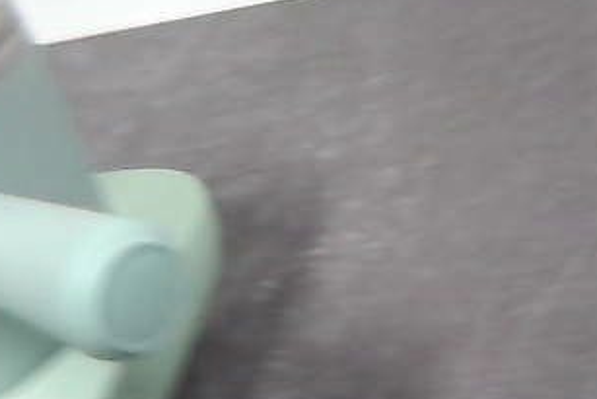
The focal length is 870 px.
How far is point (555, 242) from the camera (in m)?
0.360
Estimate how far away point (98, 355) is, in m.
0.194
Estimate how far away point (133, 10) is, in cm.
74.4
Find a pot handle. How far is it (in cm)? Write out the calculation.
Position in the image: (49, 269)
Opposite edges: (22, 320), (48, 203)
Span in pixels = sqrt((48 - 22)^2 + (320 - 203)^2) = 120 px
Physical span: about 2.8 cm
Depth = focal length * physical span / span in pixels = 870 * 2.8 / 120 = 20.3 cm
